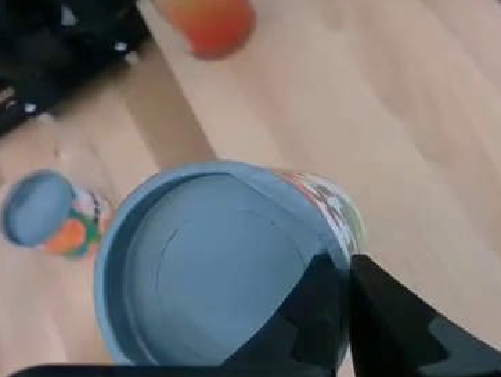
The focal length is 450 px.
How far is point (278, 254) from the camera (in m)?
0.12
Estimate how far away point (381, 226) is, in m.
0.30
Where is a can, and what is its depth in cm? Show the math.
Pixel: (54, 212)
Endpoints: (38, 249), (70, 181)
Span in pixels = √((70 - 38)² + (249 - 181)²) = 75 px
Physical span ≈ 5.6 cm
Depth = focal length × physical span / span in pixels = 450 × 5.6 / 75 = 33.6 cm
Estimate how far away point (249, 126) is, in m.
0.34
